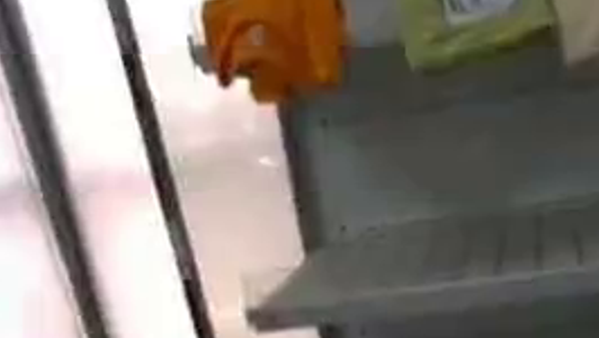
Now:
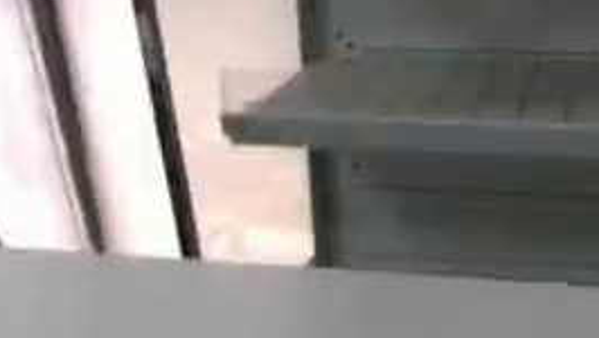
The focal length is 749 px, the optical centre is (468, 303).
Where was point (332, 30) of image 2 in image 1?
[327, 221]
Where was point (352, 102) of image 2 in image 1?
[355, 280]
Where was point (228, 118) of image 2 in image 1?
[251, 310]
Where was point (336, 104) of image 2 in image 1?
[341, 284]
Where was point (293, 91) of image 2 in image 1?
[302, 278]
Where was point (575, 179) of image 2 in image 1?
[558, 312]
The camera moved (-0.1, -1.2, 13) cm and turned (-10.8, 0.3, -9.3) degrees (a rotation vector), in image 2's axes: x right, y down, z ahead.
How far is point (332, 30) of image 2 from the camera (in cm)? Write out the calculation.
Same point in image 1: (327, 221)
Lens distortion: small
Corrected for the turn = (327, 221) rotated by (10.8, -0.3, 9.3) degrees = (344, 50)
Disparity in y = 50 - 30 = 20 px
Pixels from centre = 50 - 303 = -253 px
Depth = (focal length * move down - pixels from centre * move ahead) / disparity = (749 * (-1.2) - (-253) * 13) / 20 = (-898.8 - (-3289)) / 20 = 2390.2 / 20 = 119.5 cm
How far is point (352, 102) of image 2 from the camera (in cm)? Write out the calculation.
Same point in image 1: (355, 280)
Lens distortion: small
Corrected for the turn = (355, 280) rotated by (10.8, -0.3, 9.3) degrees = (365, 118)
Disparity in y = 118 - 102 = 16 px
Pixels from centre = 118 - 303 = -185 px
Depth = (focal length * move down - pixels from centre * move ahead) / disparity = (749 * (-1.2) - (-185) * 13) / 16 = (-898.8 - (-2405)) / 16 = 1506.2 / 16 = 94.1 cm
